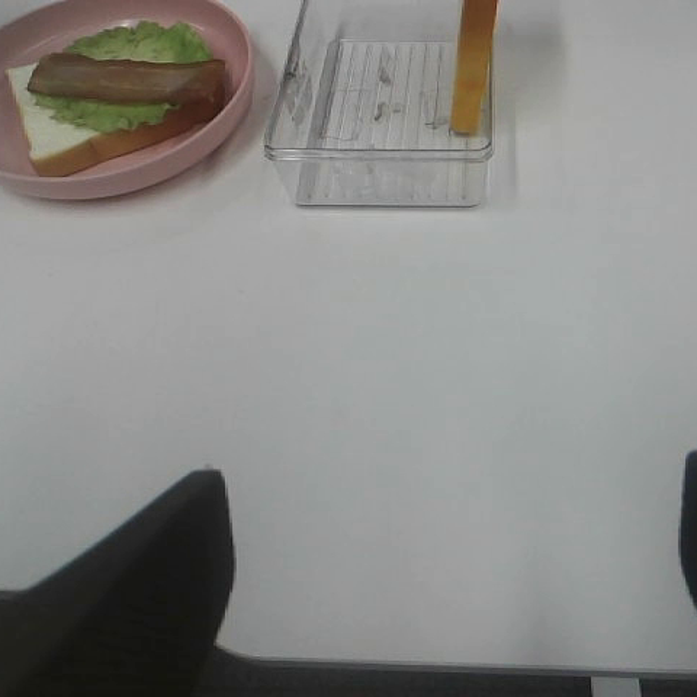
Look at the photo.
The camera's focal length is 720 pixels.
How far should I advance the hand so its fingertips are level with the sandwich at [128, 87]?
about 0.387 m

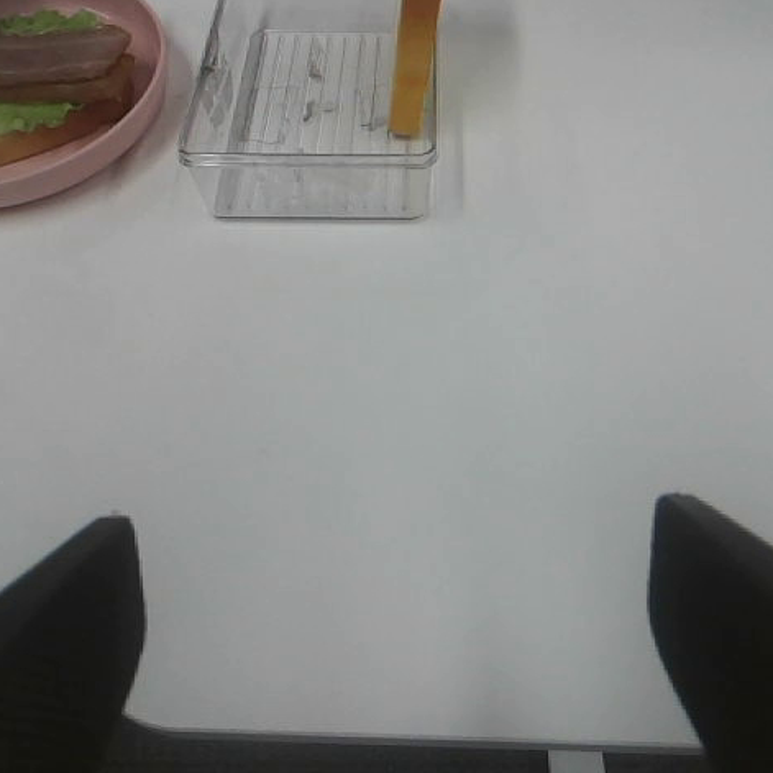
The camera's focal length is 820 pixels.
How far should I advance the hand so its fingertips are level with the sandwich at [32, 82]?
about 0.387 m

